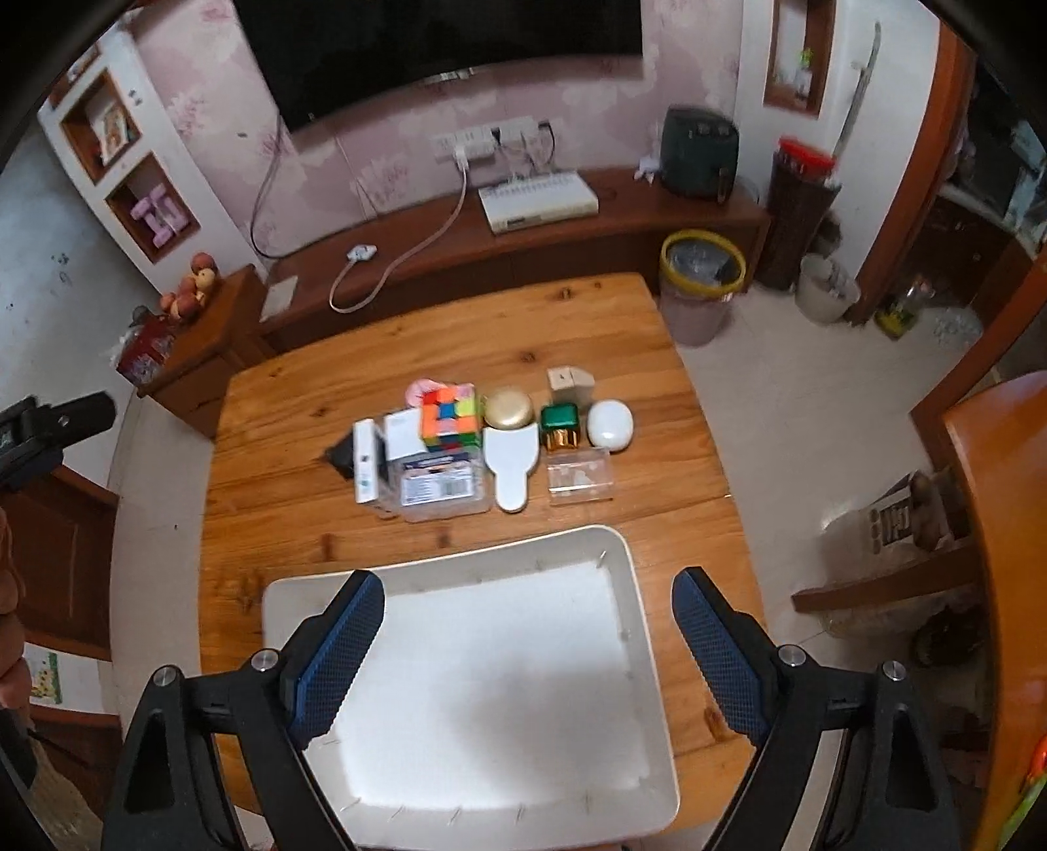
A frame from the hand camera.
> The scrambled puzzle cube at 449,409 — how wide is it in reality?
about 5.6 centimetres
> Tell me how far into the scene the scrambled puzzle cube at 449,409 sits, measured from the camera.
about 37.3 centimetres
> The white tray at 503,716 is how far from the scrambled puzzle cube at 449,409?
about 28.5 centimetres
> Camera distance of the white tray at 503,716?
about 30.3 centimetres
